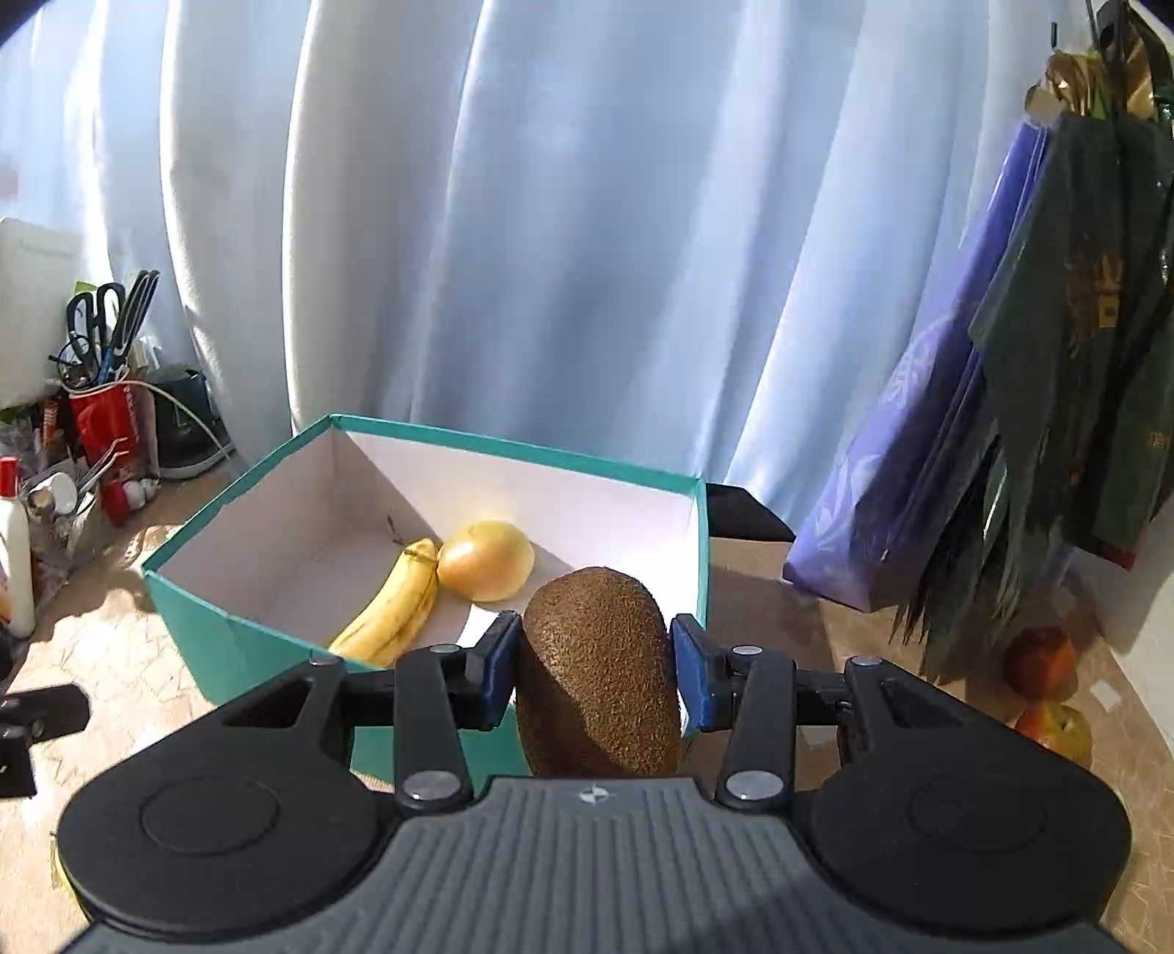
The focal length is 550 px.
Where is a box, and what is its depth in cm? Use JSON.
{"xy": [258, 581], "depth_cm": 32.6}
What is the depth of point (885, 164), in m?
0.385
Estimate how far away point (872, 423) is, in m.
0.354
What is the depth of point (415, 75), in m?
0.350
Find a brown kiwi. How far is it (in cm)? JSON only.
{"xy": [596, 680], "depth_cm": 11.6}
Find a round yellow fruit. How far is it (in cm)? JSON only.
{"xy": [486, 561], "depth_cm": 36.0}
